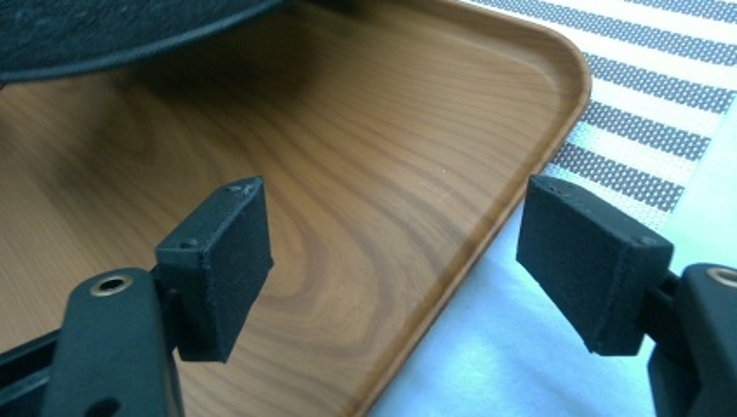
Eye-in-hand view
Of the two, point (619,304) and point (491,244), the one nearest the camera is point (619,304).
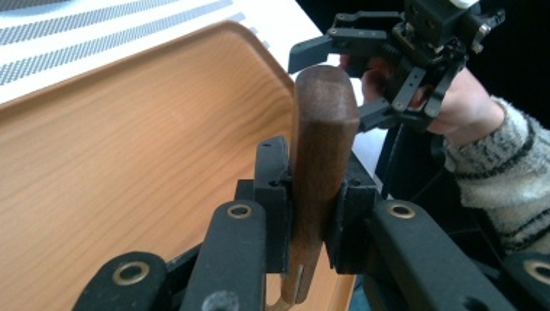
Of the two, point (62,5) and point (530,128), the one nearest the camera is point (62,5).
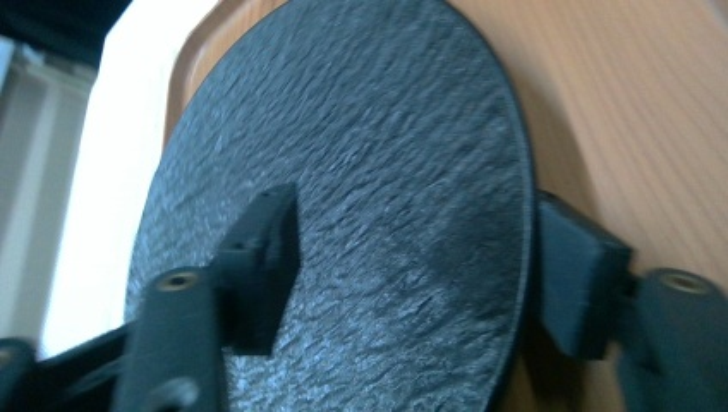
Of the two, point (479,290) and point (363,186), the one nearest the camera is point (479,290).
